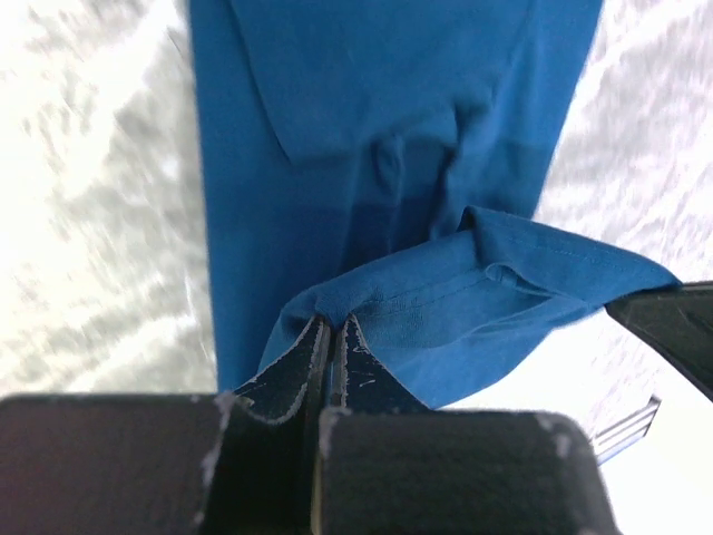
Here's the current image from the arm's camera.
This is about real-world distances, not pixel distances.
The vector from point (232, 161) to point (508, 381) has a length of 0.324 metres.
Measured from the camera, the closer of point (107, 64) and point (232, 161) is point (107, 64).
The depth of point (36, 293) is 0.173 metres.
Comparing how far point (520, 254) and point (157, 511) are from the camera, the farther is point (520, 254).
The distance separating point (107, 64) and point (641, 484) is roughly 0.910 metres.
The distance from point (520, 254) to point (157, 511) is 0.177 metres.
